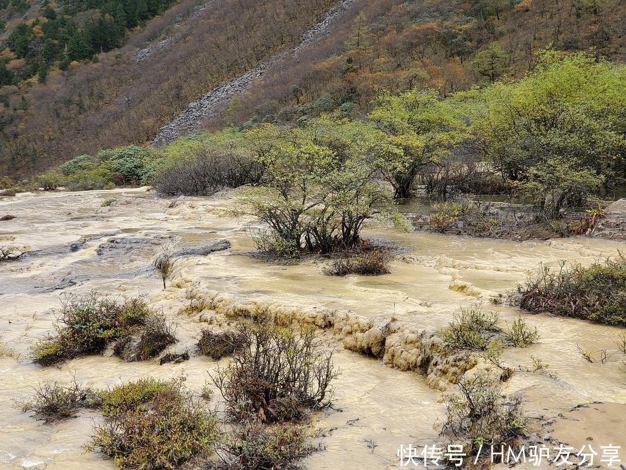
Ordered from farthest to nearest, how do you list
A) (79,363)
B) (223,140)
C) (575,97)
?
(223,140) > (575,97) > (79,363)

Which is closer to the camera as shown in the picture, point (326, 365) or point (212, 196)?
point (326, 365)

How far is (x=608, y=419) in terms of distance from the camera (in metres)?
2.88

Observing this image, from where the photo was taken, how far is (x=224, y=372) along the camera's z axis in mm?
3898

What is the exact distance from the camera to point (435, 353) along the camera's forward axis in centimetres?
444

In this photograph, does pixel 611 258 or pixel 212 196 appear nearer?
pixel 611 258

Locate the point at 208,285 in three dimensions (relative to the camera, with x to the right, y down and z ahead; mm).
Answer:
(-1885, 908, 7238)

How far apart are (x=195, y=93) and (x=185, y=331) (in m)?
54.6

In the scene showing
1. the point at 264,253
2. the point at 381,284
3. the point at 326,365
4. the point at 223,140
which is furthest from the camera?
the point at 223,140

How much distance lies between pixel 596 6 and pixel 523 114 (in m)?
28.8

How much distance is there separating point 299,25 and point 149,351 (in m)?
63.3

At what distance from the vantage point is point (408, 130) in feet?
54.4

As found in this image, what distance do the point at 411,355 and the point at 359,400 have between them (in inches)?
37.6

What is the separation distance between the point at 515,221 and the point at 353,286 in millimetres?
7125

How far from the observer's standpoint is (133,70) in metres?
65.8

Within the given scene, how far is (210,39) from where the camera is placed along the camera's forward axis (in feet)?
209

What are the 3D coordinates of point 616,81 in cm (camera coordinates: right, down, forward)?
(997, -504, 1313)

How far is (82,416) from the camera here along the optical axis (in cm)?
386

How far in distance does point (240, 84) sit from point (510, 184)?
4380cm

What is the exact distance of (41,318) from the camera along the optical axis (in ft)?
22.3

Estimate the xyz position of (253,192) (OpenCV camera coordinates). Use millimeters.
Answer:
(-1449, -1029, 9648)

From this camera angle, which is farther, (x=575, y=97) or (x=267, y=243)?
(x=575, y=97)

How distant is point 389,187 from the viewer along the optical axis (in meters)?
18.6
